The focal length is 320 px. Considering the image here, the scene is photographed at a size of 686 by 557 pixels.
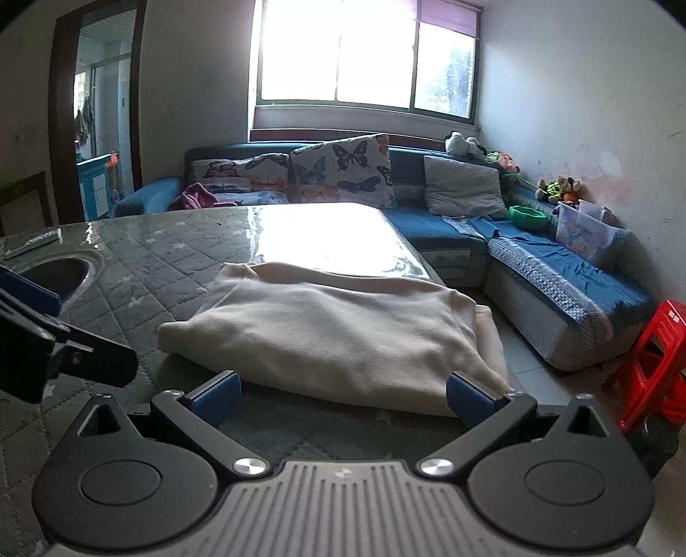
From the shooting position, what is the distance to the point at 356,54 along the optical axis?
7.498 feet

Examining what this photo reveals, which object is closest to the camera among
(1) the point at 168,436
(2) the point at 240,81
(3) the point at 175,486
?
(3) the point at 175,486

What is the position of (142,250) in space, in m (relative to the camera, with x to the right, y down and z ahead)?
(-0.327, -0.076, 0.438)

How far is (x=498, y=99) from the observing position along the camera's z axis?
2278 mm

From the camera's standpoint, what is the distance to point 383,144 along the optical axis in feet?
6.135

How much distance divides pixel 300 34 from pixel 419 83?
1220 millimetres

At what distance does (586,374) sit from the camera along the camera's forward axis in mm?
1179

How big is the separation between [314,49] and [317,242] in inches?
108.23

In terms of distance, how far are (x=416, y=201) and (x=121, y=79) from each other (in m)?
4.318

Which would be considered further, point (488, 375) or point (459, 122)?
point (459, 122)

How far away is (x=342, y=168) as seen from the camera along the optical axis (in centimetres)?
186.2

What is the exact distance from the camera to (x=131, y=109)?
1.565 meters

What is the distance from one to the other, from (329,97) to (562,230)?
7.302 ft

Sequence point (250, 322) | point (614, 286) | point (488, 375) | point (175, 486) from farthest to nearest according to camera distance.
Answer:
point (614, 286), point (250, 322), point (488, 375), point (175, 486)

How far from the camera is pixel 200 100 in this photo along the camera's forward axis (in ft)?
5.509

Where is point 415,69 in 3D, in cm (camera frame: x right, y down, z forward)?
(68.5, -217.1, 241.9)

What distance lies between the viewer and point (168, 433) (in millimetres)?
71

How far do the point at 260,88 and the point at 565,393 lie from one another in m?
3.098

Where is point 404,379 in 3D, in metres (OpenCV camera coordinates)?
(0.042, 0.057, 0.213)

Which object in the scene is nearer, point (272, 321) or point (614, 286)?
point (272, 321)

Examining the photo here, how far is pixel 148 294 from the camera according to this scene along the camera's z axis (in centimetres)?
32.9

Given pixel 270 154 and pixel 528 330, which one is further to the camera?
pixel 270 154

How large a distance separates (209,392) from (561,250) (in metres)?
1.935
